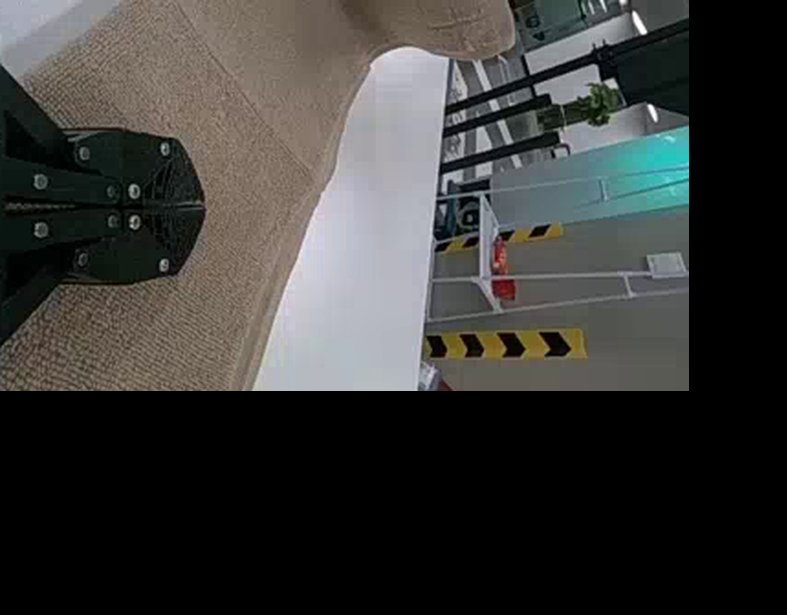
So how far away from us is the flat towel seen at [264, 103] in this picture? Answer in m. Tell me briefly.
0.280 m from the camera.
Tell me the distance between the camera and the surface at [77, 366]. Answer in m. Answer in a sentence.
I'd estimate 0.167 m.
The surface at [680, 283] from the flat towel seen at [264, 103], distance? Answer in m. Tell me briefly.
2.065 m or so.
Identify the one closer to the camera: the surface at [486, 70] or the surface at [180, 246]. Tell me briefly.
The surface at [180, 246].
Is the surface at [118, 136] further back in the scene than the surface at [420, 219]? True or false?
false
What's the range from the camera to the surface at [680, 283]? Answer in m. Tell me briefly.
Roughly 1.670 m.
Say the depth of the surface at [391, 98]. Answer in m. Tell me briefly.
0.501 m, roughly.
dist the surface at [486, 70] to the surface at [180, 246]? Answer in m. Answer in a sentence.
It comes to 6.691 m.
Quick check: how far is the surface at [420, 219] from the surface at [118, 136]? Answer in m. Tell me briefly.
Roughly 0.381 m.
